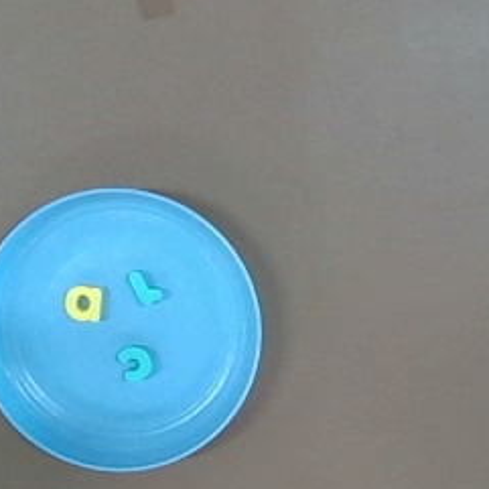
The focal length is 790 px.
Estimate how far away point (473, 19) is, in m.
0.535
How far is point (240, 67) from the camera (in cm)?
54.2
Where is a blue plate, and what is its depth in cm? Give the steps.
Position in the image: (23, 382)
Edges: (117, 189), (117, 471)
Size in pixels = 471 - 189 = 282 px
Actual size ≈ 19.9 cm
Depth = focal length * actual size / size in pixels = 790 * 19.9 / 282 = 55.7 cm
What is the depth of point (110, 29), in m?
0.540
